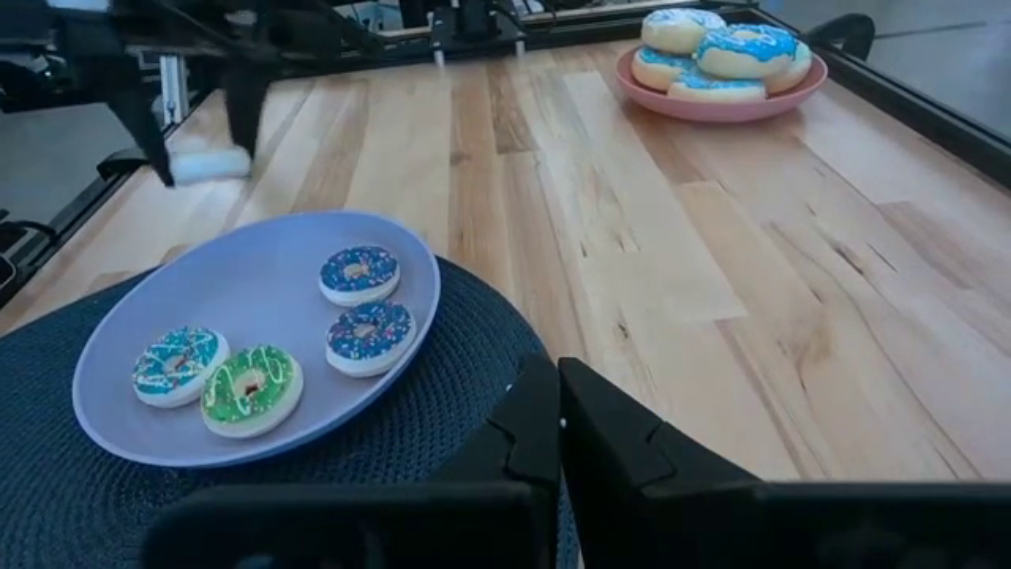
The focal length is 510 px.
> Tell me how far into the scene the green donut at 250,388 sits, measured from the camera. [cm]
25.3 cm
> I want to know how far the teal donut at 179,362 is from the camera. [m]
0.269 m
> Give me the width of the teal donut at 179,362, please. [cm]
4.6 cm
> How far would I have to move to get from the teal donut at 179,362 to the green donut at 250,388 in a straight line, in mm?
50 mm
